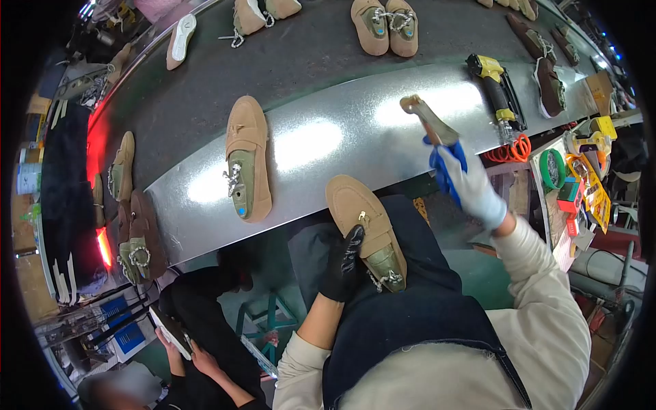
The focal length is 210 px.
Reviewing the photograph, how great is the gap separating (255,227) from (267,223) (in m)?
0.028

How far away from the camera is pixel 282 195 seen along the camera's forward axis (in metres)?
0.387

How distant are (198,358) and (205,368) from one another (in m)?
0.042

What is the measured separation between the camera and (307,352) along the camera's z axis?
1.053 feet

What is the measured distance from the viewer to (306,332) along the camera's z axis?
0.345 m

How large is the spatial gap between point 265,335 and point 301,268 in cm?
64.3

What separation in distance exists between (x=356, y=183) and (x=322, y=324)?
26.1cm

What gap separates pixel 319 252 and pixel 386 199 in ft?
0.570

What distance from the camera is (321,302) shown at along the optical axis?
35.5 cm

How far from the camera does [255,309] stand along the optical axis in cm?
111.7

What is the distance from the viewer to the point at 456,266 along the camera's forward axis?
3.359 ft

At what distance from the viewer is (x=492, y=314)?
0.200 m

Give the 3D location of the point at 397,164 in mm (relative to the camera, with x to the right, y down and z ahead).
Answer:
(119, -86, 371)

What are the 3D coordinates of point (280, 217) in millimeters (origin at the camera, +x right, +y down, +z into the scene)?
(-100, 14, 392)

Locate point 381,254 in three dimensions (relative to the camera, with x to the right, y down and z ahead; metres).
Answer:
(0.078, 0.073, 0.334)

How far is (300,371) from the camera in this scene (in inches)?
11.83

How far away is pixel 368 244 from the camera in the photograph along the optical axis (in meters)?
0.338

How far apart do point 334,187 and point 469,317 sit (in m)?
0.291
